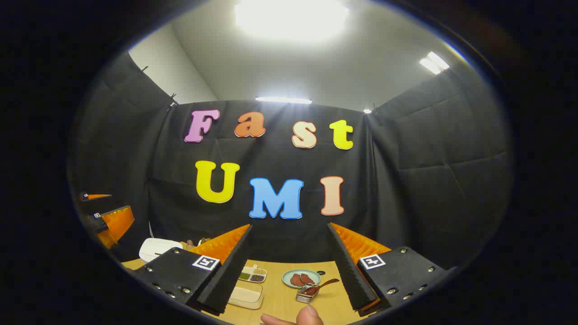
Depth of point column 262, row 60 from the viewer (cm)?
177.4 cm
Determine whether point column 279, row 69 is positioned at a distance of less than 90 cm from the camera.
no
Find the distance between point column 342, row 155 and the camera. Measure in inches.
41.6 in
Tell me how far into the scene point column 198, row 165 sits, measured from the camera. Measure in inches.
35.0 in
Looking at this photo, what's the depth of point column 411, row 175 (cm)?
61.5 cm
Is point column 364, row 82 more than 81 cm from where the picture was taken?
yes
